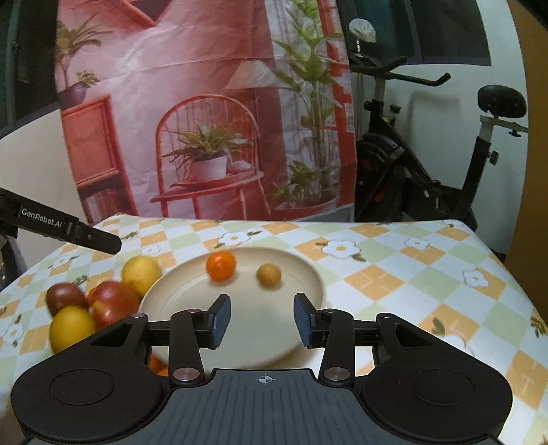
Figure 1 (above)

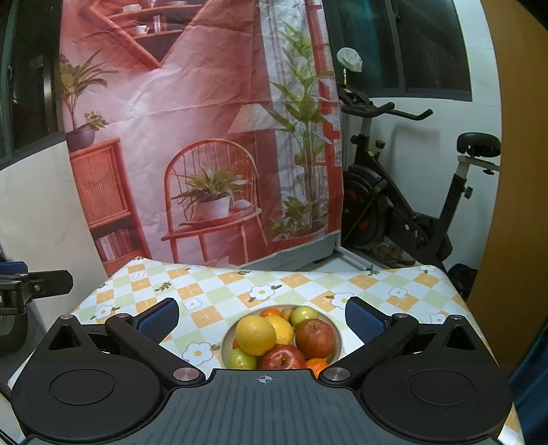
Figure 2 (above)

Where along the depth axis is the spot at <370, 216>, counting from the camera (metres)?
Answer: It's roughly 1.329 m from the lens.
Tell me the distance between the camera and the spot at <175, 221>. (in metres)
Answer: It's roughly 0.996 m from the lens.
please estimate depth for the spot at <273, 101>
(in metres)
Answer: It's 1.005 m away.
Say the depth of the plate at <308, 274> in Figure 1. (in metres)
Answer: The depth is 0.280 m.
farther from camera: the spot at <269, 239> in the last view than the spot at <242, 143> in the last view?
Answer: yes
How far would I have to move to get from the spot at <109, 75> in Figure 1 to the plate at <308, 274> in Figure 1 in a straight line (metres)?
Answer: About 0.931 m.
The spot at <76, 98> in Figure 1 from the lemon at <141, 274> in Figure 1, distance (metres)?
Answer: That's roughly 0.825 m.
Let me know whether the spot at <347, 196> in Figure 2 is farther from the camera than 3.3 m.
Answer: no
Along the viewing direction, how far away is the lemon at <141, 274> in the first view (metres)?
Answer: The depth is 0.279 m.
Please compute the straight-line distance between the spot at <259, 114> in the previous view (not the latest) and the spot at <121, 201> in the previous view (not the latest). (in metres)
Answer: ~0.631 m
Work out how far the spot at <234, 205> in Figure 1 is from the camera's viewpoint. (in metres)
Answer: Looks like 1.041 m.
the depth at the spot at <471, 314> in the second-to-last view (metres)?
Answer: Somewhere near 0.194 m.
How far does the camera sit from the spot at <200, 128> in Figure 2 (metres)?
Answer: It's about 0.911 m away.
